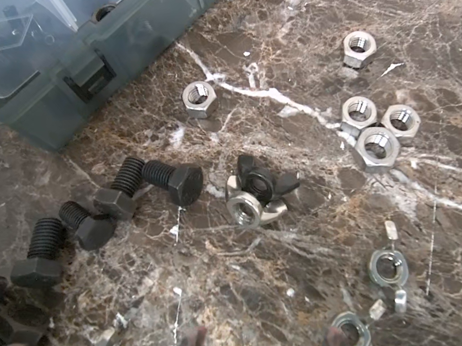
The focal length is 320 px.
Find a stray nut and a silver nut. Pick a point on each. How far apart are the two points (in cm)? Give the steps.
Stray nut: pixel (200, 97), depth ~ 22.2 cm
Silver nut: pixel (361, 48), depth ~ 22.4 cm
Gap across the image ~ 11.7 cm
Depth gap = 22.4 - 22.2 = 0.2 cm
Straight-line distance = sqrt(gap across the image**2 + depth gap**2) = sqrt(11.7**2 + 0.2**2) = 11.7 cm
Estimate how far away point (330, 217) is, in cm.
18.3
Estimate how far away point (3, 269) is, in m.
0.185
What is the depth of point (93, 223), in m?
0.173
